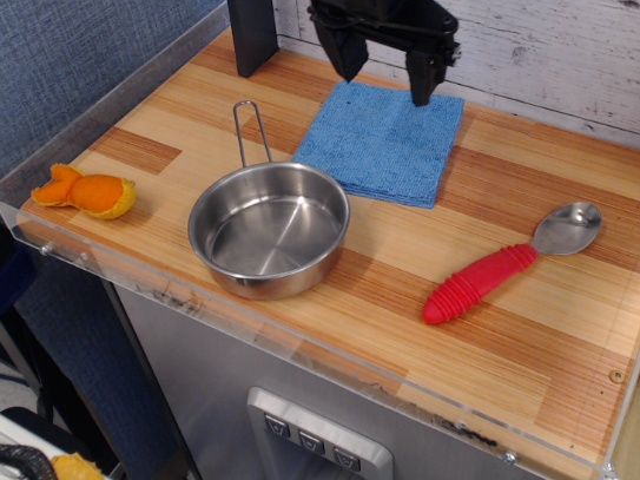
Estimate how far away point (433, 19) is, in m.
0.393
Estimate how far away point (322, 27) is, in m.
0.430
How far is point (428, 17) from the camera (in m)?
0.394
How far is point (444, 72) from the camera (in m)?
0.441
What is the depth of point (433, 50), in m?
0.402
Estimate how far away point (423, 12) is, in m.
0.397
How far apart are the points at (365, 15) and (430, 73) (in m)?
0.049
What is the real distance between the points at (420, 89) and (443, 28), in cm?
4.8
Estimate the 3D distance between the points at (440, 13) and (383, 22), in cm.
3.2
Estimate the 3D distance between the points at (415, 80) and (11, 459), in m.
0.278
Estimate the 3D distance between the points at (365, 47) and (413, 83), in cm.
6.1
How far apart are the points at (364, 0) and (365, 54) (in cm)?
8.3
